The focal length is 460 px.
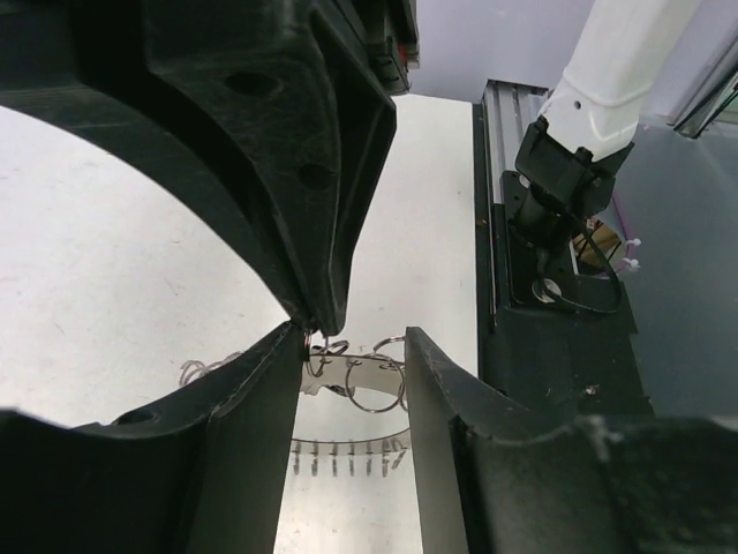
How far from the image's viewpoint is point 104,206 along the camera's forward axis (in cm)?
49.0

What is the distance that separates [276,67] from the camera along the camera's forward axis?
6.3 centimetres

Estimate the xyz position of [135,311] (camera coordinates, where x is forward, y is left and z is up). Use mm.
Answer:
(419, 215, -27)

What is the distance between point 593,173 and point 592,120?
51 millimetres

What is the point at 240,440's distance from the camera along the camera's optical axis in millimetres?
81

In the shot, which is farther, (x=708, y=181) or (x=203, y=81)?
(x=708, y=181)

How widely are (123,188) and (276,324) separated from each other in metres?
0.253

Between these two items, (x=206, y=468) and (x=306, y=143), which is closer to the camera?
(x=206, y=468)

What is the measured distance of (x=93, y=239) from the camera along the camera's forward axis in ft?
1.518

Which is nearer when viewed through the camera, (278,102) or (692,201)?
(278,102)

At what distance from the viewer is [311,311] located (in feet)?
0.499

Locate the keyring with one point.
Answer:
[363, 379]

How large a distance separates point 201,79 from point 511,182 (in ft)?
1.740

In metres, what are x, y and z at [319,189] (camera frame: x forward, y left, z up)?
(0.103, 0.011, 0.021)

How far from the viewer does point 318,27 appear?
6.7 centimetres

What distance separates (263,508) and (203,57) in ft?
0.292

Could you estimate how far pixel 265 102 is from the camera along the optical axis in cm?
7.3

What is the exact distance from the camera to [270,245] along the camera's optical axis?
0.410 feet
